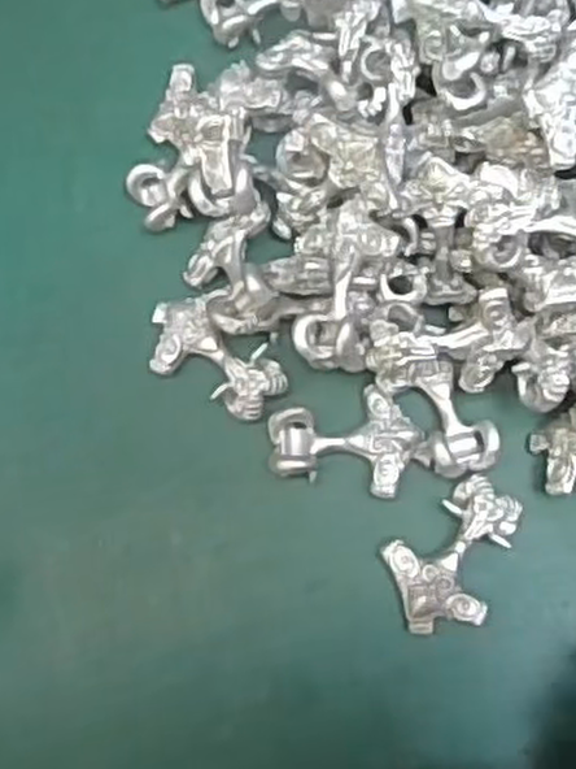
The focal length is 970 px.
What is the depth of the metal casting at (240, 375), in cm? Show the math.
Endpoints: (164, 302), (260, 419)
True size ≈ 4.2 cm
Size in the image = sqrt((260 - 164)^2 + (419 - 302)^2) = 151 px
Distance from the camera = focal length * true size / size in the image = 970 * 4.2 / 151 = 27.0 cm
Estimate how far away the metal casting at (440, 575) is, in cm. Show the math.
Endpoints: (472, 475), (472, 625)
True size ≈ 4.0 cm
Size in the image = 625 - 475 = 150 px
Distance from the camera = focal length * true size / size in the image = 970 * 4.0 / 150 = 25.9 cm
